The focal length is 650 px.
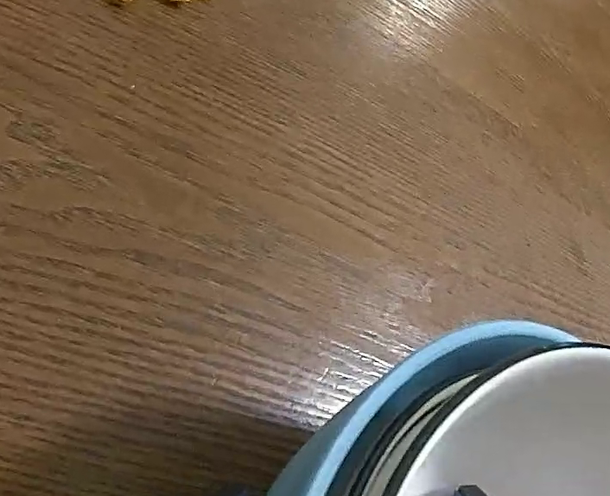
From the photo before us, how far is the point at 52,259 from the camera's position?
0.17m

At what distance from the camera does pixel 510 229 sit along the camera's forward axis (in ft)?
0.92

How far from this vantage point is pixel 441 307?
238mm

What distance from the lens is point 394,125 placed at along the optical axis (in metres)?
0.27

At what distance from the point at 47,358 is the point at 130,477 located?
0.124 feet

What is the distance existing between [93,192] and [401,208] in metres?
0.12

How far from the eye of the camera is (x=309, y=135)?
9.31 inches

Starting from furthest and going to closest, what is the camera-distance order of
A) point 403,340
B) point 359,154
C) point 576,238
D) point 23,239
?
point 576,238, point 359,154, point 403,340, point 23,239

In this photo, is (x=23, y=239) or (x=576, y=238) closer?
(x=23, y=239)

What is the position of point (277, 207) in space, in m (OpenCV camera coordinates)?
(-0.009, -0.013, 0.216)

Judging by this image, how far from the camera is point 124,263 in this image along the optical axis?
18.0cm

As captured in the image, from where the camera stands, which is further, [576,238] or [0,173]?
[576,238]

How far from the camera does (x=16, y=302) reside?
159 mm

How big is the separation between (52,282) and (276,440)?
79mm

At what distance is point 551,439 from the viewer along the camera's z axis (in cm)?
16.6

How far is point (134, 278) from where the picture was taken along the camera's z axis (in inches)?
7.07

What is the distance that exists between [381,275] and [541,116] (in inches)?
6.72

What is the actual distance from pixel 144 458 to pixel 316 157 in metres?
0.12

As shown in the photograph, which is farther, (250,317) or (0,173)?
(250,317)

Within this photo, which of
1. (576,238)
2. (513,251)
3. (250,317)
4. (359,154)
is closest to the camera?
(250,317)

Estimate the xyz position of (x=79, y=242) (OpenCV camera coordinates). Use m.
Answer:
(-0.064, -0.003, 0.175)

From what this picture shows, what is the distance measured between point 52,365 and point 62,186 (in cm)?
5.2

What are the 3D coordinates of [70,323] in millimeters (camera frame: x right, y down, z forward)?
(-63, 19, 165)
